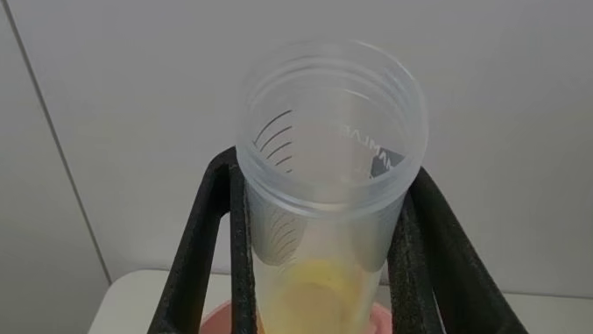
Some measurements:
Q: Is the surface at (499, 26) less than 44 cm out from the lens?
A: yes
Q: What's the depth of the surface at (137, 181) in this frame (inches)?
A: 16.1 in
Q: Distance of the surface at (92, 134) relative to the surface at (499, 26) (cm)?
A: 26.4 cm
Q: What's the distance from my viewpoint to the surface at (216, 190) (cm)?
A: 11.5 cm
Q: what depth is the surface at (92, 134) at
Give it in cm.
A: 38.2 cm
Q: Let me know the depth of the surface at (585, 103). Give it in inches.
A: 13.1 in
